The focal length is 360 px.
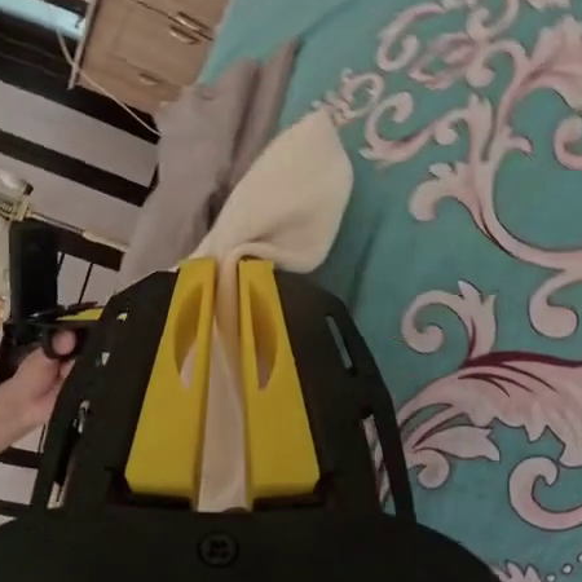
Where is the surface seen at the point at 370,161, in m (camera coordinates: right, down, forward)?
(0.046, -0.070, 0.192)

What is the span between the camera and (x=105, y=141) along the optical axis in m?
2.29

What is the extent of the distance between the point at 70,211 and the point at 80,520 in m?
2.69

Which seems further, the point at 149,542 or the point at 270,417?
the point at 270,417

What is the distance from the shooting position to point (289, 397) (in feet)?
0.25

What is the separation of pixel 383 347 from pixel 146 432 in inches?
4.55

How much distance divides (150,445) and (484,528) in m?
0.11

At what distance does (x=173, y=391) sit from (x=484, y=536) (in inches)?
4.53

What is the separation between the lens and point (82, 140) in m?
2.18

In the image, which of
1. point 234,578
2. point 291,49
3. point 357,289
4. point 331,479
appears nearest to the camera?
point 234,578

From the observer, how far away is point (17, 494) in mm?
2029

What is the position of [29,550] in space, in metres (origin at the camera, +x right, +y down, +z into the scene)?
(-0.037, 0.041, 0.037)

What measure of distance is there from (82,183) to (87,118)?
0.51 metres

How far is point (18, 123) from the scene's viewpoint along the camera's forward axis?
6.134ft

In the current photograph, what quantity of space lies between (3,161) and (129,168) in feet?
3.13

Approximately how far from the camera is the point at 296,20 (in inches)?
11.97

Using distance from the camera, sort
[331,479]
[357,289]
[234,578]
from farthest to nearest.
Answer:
[357,289]
[331,479]
[234,578]

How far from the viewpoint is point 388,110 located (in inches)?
7.48

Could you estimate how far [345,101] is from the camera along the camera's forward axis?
22.0 centimetres

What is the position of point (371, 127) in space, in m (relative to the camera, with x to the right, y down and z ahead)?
(0.050, -0.093, 0.197)

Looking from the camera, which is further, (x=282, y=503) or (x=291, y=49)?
(x=291, y=49)

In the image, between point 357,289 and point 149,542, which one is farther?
point 357,289

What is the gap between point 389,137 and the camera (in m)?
0.18
